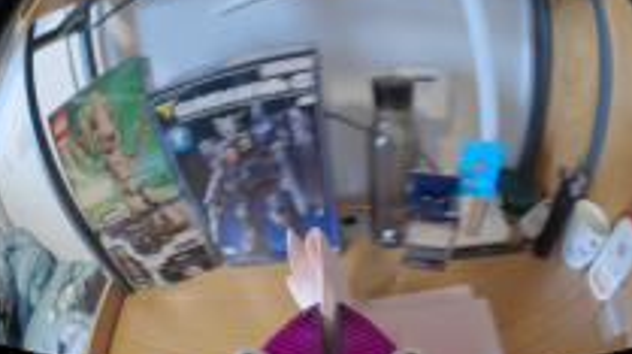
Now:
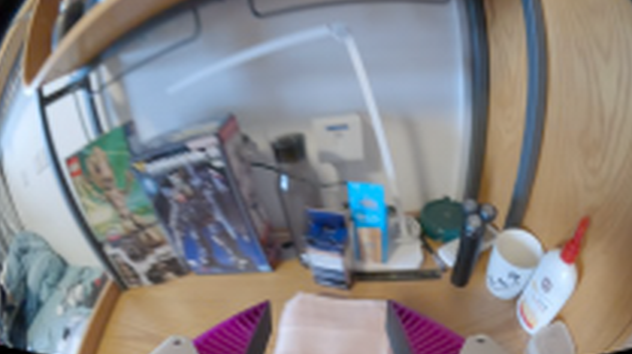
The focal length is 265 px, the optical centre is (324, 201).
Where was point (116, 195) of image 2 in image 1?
[119, 159]
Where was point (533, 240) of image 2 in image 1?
[599, 211]
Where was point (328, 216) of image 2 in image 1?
[437, 181]
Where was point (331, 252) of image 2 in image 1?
[443, 225]
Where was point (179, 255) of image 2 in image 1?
[210, 241]
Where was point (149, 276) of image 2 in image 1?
[164, 274]
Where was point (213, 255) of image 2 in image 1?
[263, 238]
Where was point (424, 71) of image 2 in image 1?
[497, 37]
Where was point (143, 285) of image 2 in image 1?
[156, 286]
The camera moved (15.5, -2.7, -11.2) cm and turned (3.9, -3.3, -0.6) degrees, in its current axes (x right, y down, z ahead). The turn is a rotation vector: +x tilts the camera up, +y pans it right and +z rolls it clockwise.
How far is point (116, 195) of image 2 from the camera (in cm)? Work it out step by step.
Same point in image 1: (119, 159)
Lens distortion: too large to triangulate
Depth by eye: about 41.5 cm
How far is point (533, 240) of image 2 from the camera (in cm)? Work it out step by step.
Same point in image 1: (599, 211)
Lens distortion: too large to triangulate
Depth by eye: about 34.2 cm
